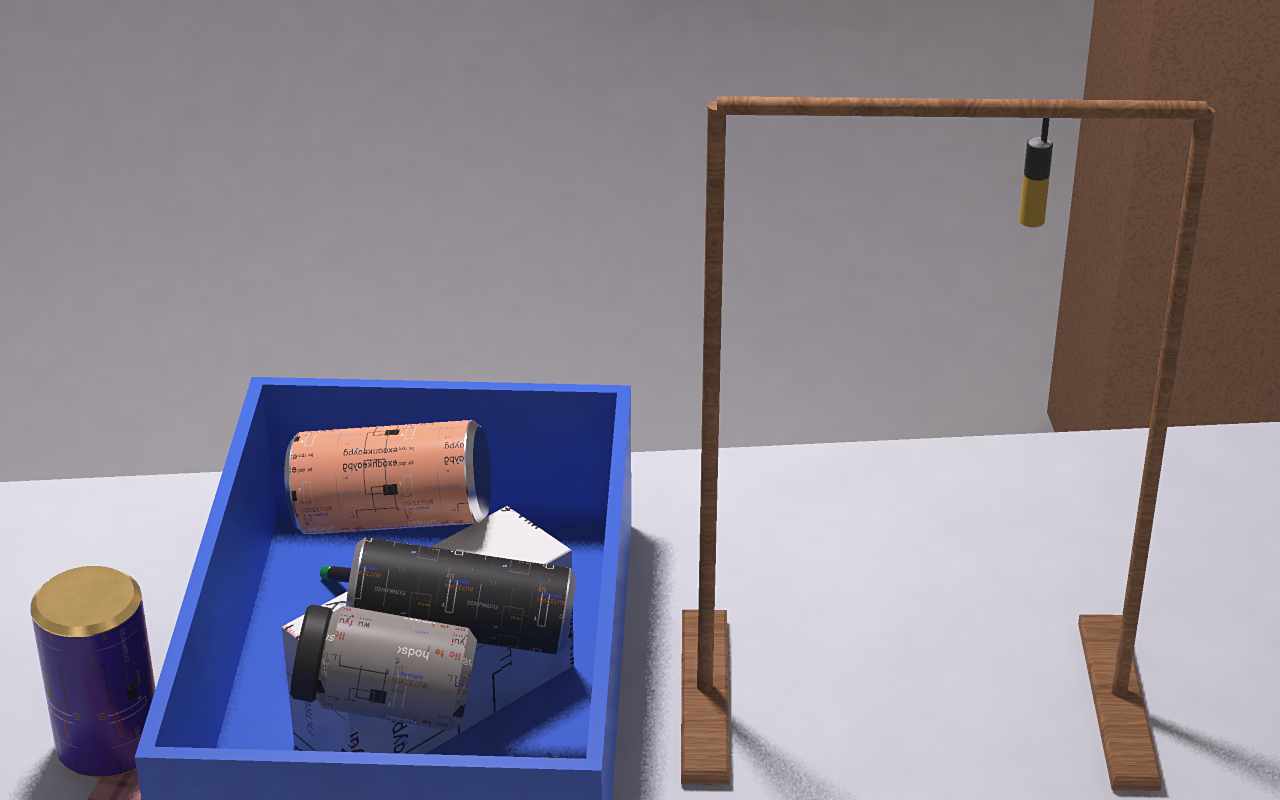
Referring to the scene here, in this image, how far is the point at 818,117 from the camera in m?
3.790

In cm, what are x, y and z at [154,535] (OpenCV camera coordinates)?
(-34.2, 9.6, 171.9)

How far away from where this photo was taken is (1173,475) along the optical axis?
1779mm

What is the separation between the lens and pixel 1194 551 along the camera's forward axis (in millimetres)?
1705

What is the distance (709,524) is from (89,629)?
0.376m

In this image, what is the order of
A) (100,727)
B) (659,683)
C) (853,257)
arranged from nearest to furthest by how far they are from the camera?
(100,727) → (659,683) → (853,257)

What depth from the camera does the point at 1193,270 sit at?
2747mm

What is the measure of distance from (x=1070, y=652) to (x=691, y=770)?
0.930 feet

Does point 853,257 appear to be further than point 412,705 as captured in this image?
Yes

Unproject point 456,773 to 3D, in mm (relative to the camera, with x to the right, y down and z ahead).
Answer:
(-102, 207, 1353)

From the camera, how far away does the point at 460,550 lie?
5.060 feet

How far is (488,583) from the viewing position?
1.454 metres

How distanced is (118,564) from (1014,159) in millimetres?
2244

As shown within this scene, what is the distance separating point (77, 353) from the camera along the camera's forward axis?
3.238 meters

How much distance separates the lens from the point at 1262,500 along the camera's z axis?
5.755 feet

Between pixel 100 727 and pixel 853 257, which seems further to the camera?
pixel 853 257

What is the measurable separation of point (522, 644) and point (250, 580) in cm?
25.7
